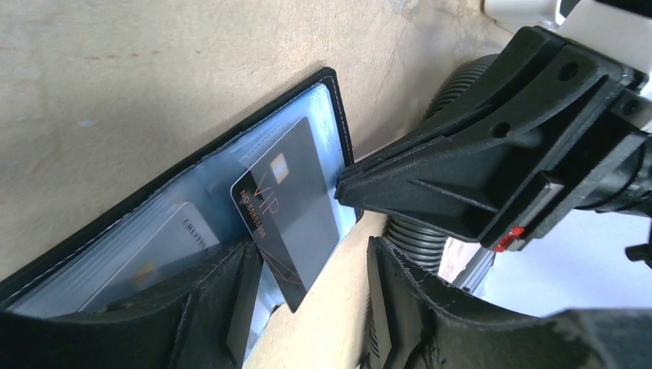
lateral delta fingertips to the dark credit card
Left: 1.5 cm.
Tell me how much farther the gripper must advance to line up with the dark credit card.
1.5 cm.
